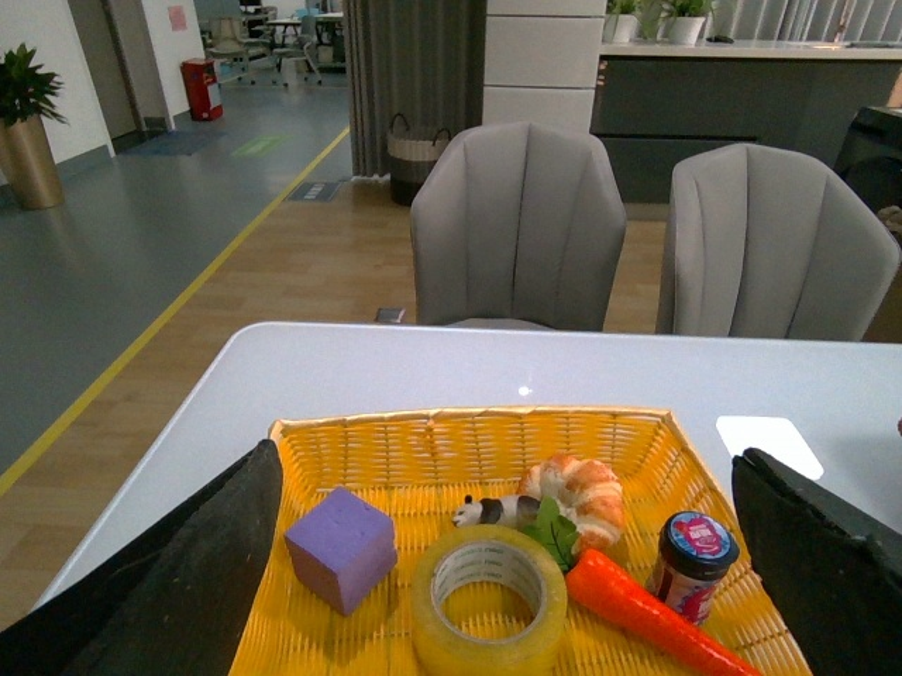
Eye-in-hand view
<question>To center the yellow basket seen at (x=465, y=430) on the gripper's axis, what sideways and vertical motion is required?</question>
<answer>right by 6 millimetres and down by 264 millimetres</answer>
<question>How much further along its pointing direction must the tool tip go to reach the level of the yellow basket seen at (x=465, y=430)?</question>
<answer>~339 millimetres</answer>
